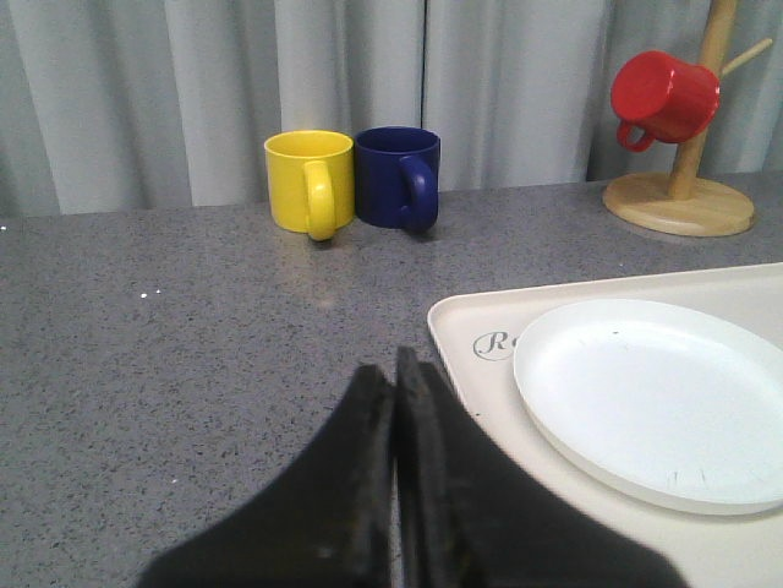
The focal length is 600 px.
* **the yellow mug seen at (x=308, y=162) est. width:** 8.3 cm.
